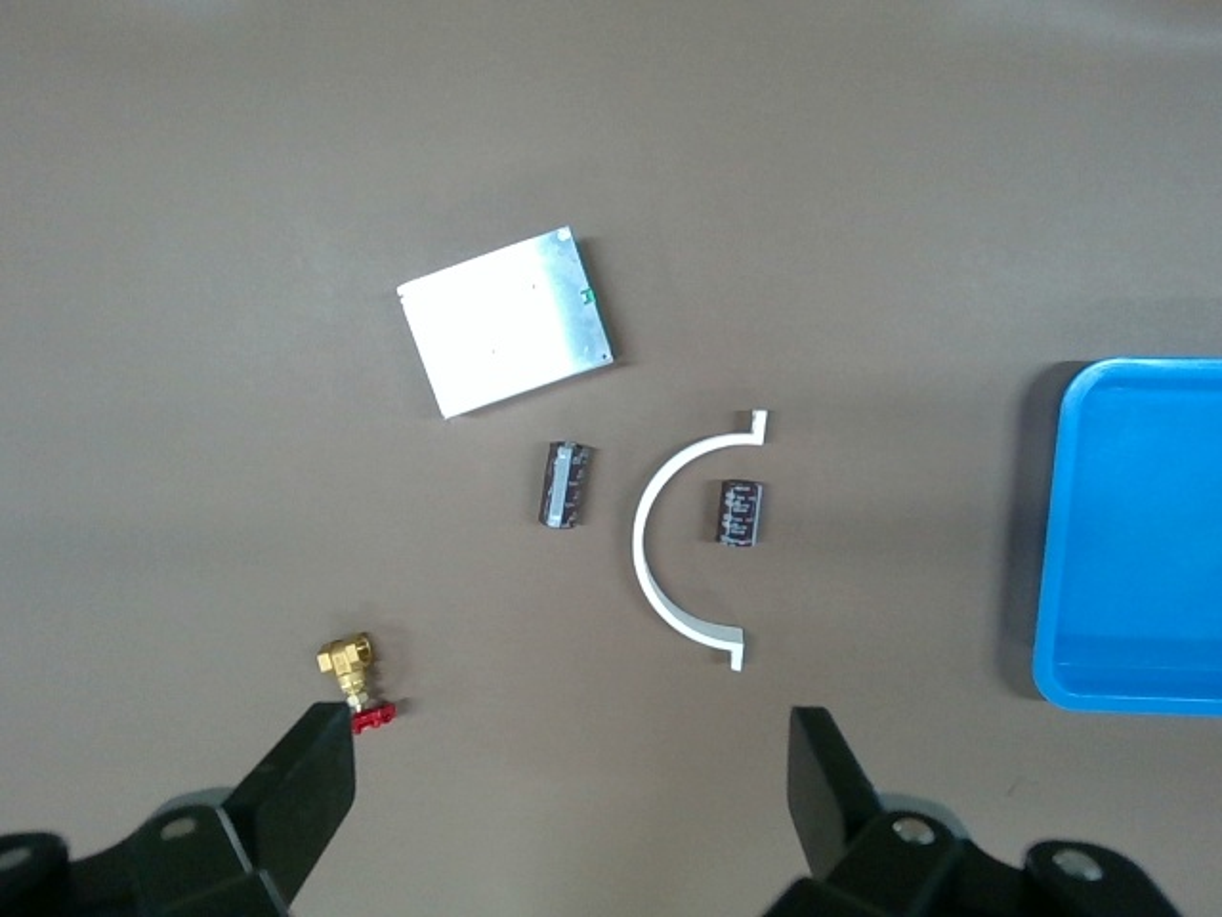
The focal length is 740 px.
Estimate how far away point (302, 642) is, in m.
0.606
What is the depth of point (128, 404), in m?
0.582
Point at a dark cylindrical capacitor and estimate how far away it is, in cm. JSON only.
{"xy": [566, 457], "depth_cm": 54.3}
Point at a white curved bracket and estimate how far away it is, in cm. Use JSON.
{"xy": [715, 635], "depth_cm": 56.8}
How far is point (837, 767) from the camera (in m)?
0.124
